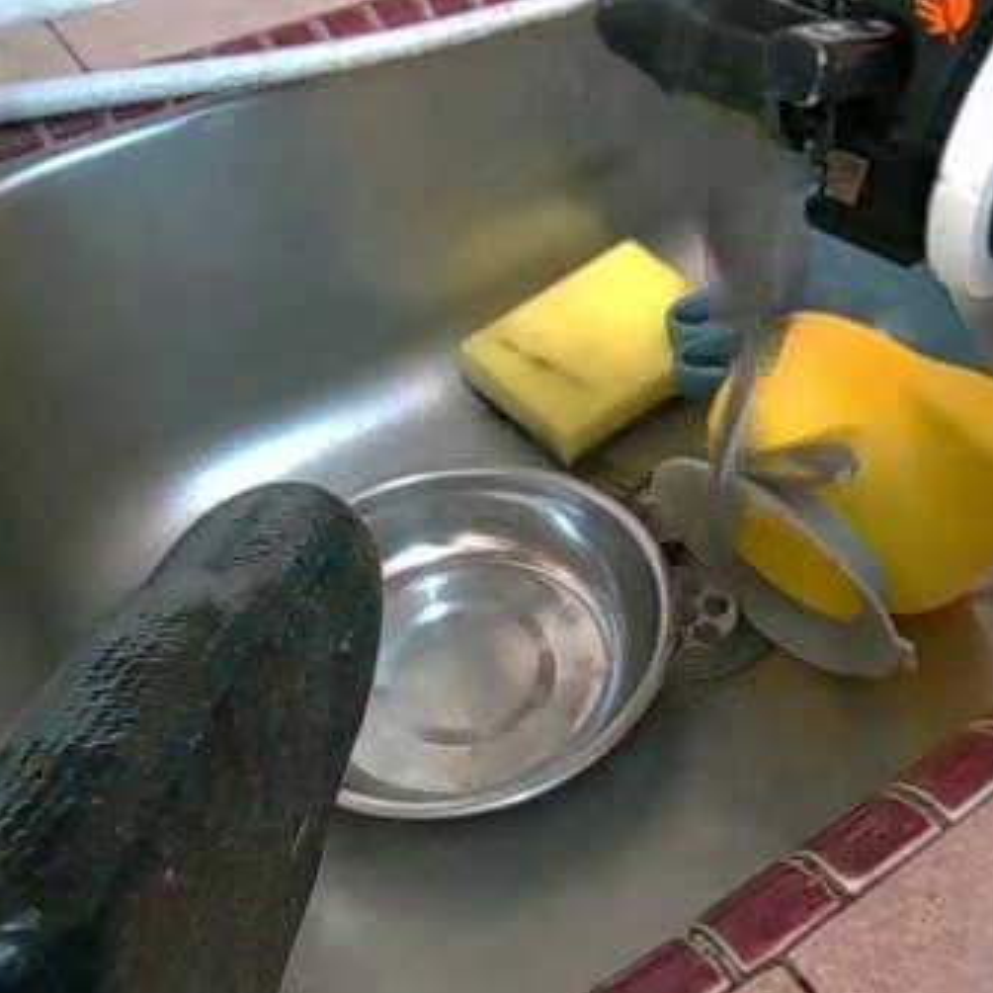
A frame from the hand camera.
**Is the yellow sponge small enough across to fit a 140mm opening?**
Yes.

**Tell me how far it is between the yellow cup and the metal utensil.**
My estimate is 55mm.

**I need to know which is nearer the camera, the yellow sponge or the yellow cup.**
It's the yellow cup.

